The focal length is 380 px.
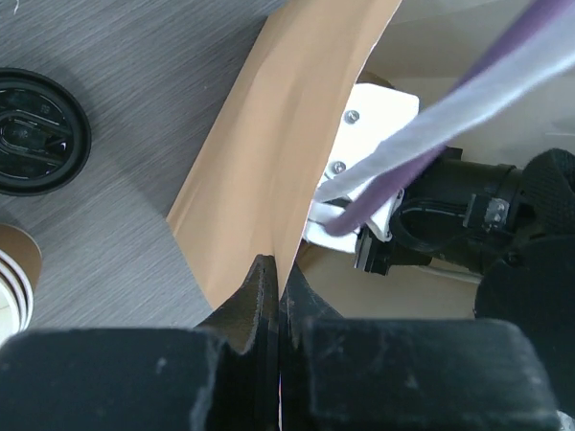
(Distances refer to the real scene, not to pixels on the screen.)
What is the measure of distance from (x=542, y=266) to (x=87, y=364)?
0.12 m

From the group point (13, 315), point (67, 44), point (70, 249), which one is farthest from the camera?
point (70, 249)

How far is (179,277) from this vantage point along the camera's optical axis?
36.0 centimetres

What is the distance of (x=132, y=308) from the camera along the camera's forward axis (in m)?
0.35

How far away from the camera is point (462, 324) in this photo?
0.117 ft

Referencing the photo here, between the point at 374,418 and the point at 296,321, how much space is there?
0.174 ft

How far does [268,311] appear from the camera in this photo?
9.1 centimetres

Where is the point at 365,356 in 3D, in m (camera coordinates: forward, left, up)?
(0.033, -0.007, -0.012)

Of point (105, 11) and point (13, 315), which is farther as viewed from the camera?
point (105, 11)

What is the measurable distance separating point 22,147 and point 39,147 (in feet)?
0.03

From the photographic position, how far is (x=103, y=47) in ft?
0.98

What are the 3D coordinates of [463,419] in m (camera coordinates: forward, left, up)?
(0.030, -0.014, -0.016)

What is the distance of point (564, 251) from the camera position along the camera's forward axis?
0.10 m

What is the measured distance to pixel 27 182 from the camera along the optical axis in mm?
261

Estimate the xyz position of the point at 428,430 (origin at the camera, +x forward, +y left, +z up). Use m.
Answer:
(0.029, -0.011, -0.017)

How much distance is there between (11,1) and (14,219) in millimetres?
164

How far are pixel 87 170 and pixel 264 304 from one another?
278 millimetres

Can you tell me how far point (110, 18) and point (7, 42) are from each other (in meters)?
0.08

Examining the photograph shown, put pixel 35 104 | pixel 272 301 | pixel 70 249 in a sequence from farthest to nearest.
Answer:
pixel 70 249 → pixel 35 104 → pixel 272 301

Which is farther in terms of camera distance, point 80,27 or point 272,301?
point 80,27

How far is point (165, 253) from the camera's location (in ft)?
1.15

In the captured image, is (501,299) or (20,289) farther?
(20,289)

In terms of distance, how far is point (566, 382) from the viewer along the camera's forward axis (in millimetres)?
109
